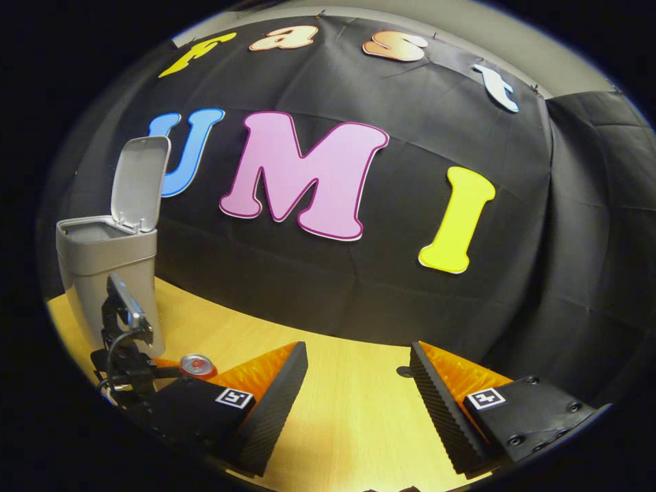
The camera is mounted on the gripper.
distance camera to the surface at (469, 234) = 469mm
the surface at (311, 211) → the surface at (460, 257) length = 396mm
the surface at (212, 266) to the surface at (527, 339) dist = 1007mm
